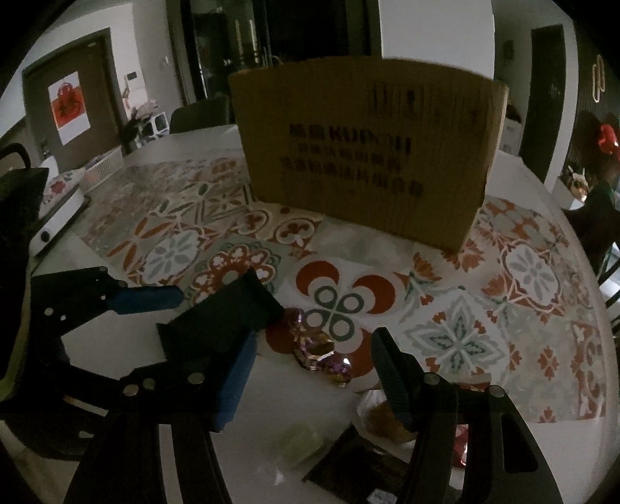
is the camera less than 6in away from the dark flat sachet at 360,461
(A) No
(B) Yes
B
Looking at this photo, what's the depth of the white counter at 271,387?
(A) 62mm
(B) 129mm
B
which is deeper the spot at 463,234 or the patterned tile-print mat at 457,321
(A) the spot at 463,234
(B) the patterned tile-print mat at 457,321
A
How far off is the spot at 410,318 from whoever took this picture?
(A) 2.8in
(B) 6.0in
B
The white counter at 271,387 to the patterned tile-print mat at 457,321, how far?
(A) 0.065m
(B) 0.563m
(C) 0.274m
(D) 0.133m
D
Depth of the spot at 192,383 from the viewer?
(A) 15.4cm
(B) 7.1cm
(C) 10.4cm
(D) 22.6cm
B
